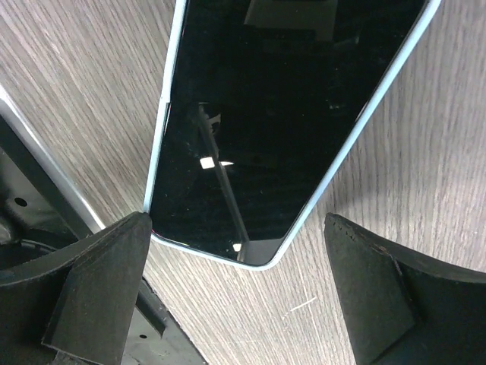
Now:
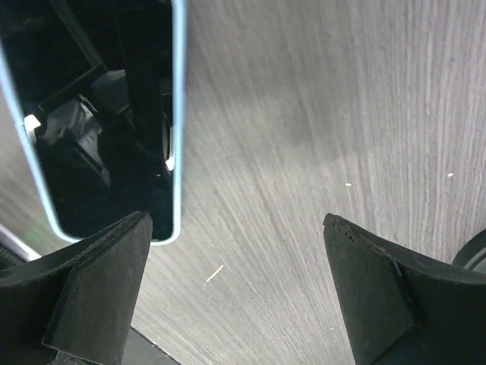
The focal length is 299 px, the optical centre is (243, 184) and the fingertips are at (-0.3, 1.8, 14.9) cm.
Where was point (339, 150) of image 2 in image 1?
out of view
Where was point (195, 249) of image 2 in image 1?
[294, 274]
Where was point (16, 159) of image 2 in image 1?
[136, 139]
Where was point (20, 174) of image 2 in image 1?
[134, 157]
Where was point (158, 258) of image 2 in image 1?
[248, 277]
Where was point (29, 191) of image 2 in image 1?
[136, 178]
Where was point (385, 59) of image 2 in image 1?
out of view
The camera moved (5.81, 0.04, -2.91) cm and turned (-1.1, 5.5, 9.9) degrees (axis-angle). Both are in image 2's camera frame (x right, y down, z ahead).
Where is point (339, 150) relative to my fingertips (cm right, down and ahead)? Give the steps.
Same point in image 1: out of view, so can't triangulate
Depth by eye ≈ 18.0 cm
Right of the camera = (x - centre x) · depth / focal length = (339 - 243) · 18.0 / 299 = 5.8 cm
Down from the camera = (y - centre y) · depth / focal length = (150 - 184) · 18.0 / 299 = -2.0 cm
From the fingertips = (right, down, depth) - fingertips = (5.8, -2.0, 18.0) - (-0.3, 1.8, 14.9) = (6.1, -3.8, 3.1) cm
Would the fingertips close on that exact spot? no
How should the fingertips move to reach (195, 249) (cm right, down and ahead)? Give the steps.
Same point in image 1: (294, 274)
Lens distortion: small
Without the rotation = (294, 274) rotated by (1.1, -5.5, -9.9) degrees = (279, 259)
Shift in x = 279 - 195 = 84 px
Pixels from centre = 279 - 243 = 36 px
Depth = (focal length · move right - pixels from centre · move ahead) / shift = (299 · 5.81 - 36 · (-2.91)) / 84 = (1737.19 - (-104.76)) / 84 = 1841.95 / 84 = 21.9 cm
Right of the camera = (x - centre x) · depth / focal length = (195 - 243) · 21.9 / 299 = -3.5 cm
Down from the camera = (y - centre y) · depth / focal length = (249 - 184) · 21.9 / 299 = 4.8 cm
From the fingertips = (right, down, depth) - fingertips = (-3.5, 4.8, 21.9) - (-0.3, 1.8, 14.9) = (-3.2, 3.0, 7.0) cm
Would the fingertips close on that exact spot? no
